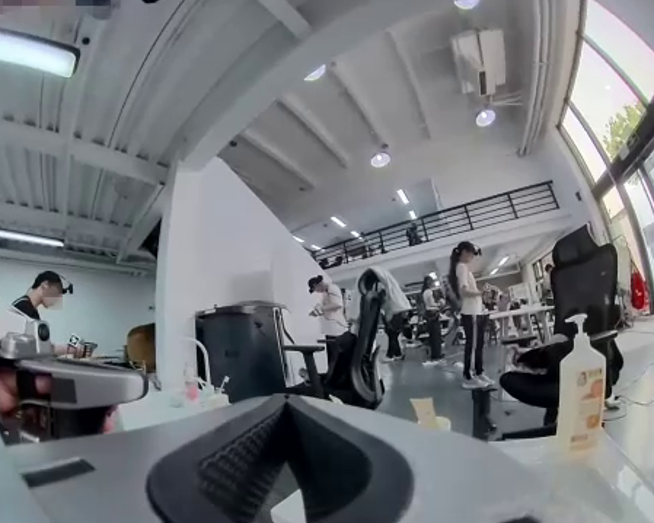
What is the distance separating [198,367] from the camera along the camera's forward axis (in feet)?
4.359

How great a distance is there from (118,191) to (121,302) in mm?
2531

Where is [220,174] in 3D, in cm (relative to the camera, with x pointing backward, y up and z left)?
(-319.3, 146.2, 166.3)

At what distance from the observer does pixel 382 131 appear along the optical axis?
19.548 feet

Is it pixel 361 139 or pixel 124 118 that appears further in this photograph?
pixel 361 139

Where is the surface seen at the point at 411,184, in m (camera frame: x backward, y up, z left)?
(-6.573, 2.354, -2.595)

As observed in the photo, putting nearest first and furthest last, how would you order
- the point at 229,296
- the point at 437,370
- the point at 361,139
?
the point at 229,296 < the point at 437,370 < the point at 361,139

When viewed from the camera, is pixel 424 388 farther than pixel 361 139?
No

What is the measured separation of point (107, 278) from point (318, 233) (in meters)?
7.428

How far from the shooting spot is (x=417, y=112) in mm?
5350

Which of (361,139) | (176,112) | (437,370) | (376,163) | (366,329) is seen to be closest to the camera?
(366,329)

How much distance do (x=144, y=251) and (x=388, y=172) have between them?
6916 mm

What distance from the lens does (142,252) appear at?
3.166 metres

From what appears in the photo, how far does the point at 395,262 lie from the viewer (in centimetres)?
634.3

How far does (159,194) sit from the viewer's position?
6.353 ft

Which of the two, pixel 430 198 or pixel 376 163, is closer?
pixel 376 163

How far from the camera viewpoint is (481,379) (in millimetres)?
1980

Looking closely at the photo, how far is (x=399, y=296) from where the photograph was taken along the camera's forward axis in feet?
4.242

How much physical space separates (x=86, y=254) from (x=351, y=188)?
7609 millimetres

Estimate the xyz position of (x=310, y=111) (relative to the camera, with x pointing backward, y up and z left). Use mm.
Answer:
(-5439, 4070, 302)

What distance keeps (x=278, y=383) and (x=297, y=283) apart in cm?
142.9

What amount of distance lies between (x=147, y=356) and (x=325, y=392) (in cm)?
208.1

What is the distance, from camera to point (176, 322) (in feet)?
4.250
